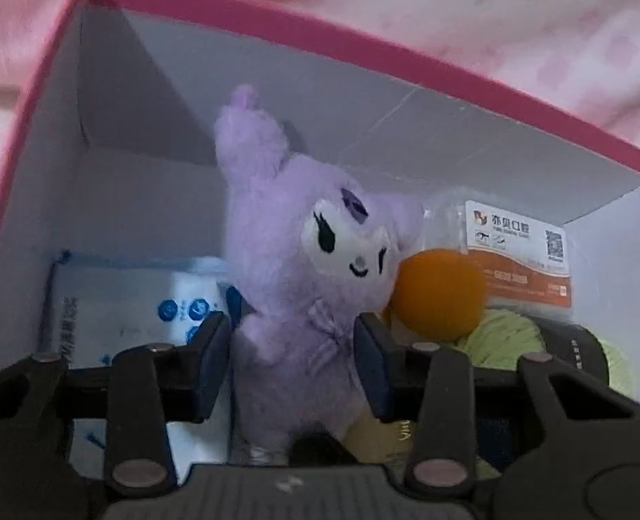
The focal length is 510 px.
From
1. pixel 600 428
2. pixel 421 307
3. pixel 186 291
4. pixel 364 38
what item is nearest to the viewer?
pixel 600 428

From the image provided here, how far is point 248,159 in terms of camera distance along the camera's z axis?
161mm

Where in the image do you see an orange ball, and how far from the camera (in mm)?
(439, 292), 210 mm

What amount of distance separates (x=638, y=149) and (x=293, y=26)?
0.589 ft

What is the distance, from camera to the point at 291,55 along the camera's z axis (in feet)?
0.532

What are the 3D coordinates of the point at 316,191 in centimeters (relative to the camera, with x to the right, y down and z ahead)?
(-0.1, -2.3, 16.8)

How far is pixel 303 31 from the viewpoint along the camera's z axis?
0.499ft

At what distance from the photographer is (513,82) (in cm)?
21.4

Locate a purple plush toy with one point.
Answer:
(315, 288)

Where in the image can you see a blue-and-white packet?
[123,309]

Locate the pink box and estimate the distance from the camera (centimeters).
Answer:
[349,36], 15.4 centimeters

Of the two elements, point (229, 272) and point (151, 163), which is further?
point (151, 163)

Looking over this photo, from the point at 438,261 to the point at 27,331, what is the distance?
0.160 m

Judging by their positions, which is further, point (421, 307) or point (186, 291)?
point (421, 307)

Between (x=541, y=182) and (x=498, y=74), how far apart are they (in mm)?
64

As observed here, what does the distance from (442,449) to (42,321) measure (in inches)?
6.32

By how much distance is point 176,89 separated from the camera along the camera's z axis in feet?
0.583

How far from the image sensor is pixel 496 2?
0.599ft

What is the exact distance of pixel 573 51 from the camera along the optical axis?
20.4cm

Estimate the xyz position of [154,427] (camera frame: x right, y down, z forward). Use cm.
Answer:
(-2.5, 2.7, 7.4)

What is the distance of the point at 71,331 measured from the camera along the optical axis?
175 mm
